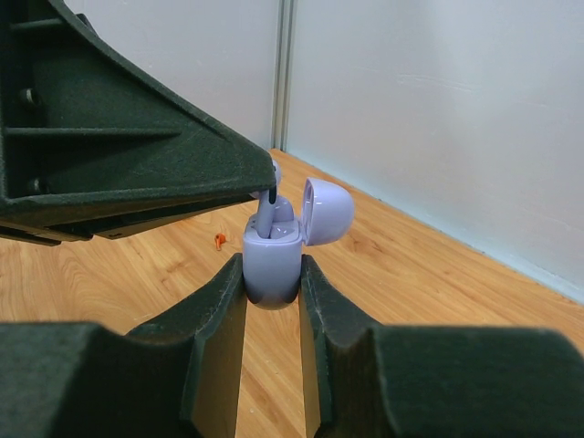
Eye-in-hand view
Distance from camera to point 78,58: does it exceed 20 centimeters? no
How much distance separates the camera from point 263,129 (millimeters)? 926 millimeters or so.
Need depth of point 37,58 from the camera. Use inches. It's 4.6 inches away.
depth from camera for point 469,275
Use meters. The depth is 0.532 meters.
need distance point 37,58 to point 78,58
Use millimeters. About 13 millimeters.
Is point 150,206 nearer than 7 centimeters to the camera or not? no
